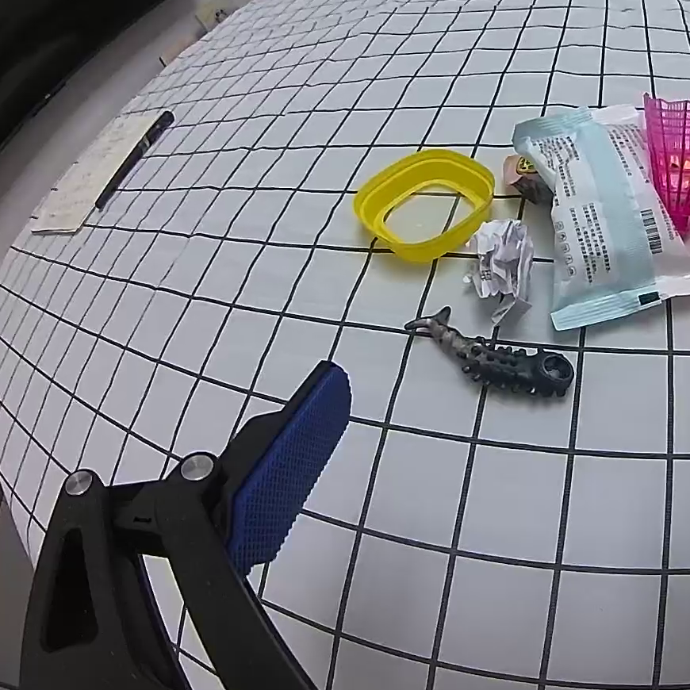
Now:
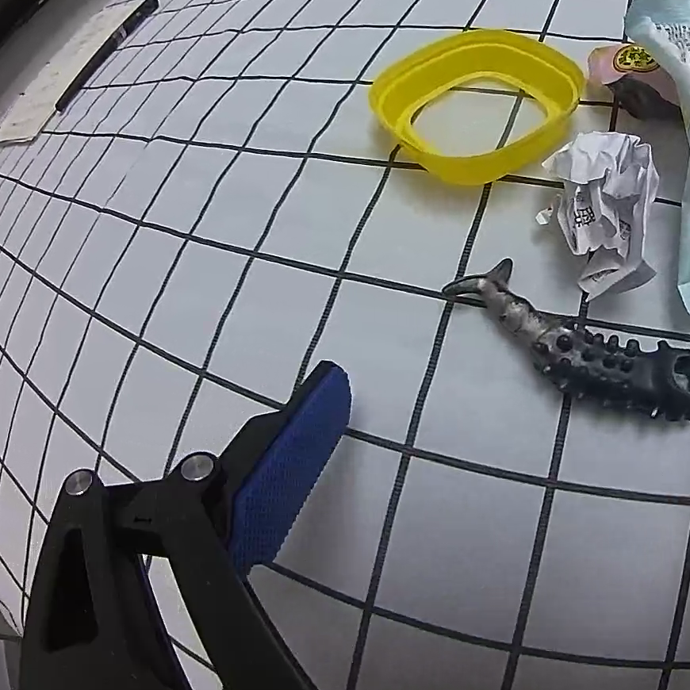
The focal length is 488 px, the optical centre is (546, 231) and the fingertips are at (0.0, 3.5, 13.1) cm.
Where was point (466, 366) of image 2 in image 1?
[421, 374]
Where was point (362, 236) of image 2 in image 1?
[355, 298]
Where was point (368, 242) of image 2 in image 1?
[358, 302]
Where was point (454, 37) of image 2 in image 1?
[411, 156]
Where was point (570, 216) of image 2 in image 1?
[479, 275]
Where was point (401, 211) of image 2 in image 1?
[380, 281]
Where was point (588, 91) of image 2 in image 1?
[503, 189]
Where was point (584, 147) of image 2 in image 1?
[484, 231]
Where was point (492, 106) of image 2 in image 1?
[439, 205]
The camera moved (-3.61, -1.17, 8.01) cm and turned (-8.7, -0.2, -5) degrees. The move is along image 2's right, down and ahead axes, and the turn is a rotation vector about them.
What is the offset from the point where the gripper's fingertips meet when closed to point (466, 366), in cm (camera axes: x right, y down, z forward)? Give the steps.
Same point in image 1: (421, 374)
Lens distortion: small
Corrected for the turn = (421, 374) rotated by (8.7, 0.2, 5) degrees = (418, 286)
Parallax in y = 286 - 366 = -80 px
Pixels from centre = 286 - 231 = 55 px
Depth = (focal length * move down - pixels from centre * move ahead) / parallax = (488 * (-1.17) - 55 * 8.01) / (-80) = (-570.96 - 440.55) / (-80) = -1011.51 / (-80) = 12.6 cm
Right of the camera = (x - centre x) * depth / focal length = (466 - 546) * 12.6 / 488 = -2.1 cm
Down from the camera = (y - centre y) * depth / focal length = (366 - 231) * 12.6 / 488 = 3.5 cm
Offset = (right, down, depth) - fingertips = (-2.1, 3.5, 12.6) - (0.0, 3.5, 13.1) = (-2.1, 0.0, -0.5) cm
Would the fingertips close on that exact spot? maybe
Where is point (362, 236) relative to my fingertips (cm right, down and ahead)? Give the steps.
Same point in image 1: (355, 298)
Lens distortion: too large to triangulate
Depth ~ 15.7 cm
Right of the camera ~ -6.2 cm
Down from the camera ~ 0.2 cm
Offset = (right, down, depth) - fingertips = (-6.2, 0.2, 15.7) - (0.0, 3.5, 13.1) = (-6.2, -3.3, 2.6) cm
Would the fingertips close on that exact spot? no
